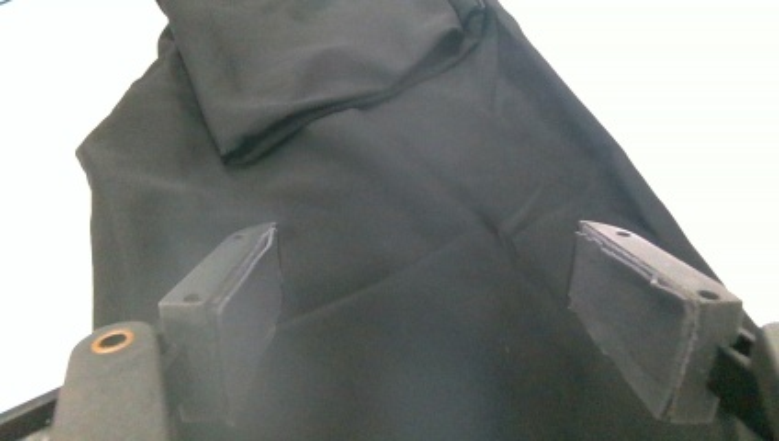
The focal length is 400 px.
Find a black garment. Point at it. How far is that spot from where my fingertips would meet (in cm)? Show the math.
Where the fingertips would meet: pixel (420, 250), depth ≈ 11.2 cm
Black garment: pixel (368, 184), depth ≈ 16.6 cm
Forward = object depth - fingertip depth = 16.6 - 11.2 = 5.4 cm
Right of the fingertips ≈ -1.7 cm
Down from the fingertips ≈ -2.4 cm
Total distance = √(forward² + right² + down²) = √(5.4² + (-1.7)² + (-2.4)²) = 6.1 cm
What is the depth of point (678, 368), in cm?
6.3
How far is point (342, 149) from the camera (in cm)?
17.8
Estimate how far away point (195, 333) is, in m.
0.065
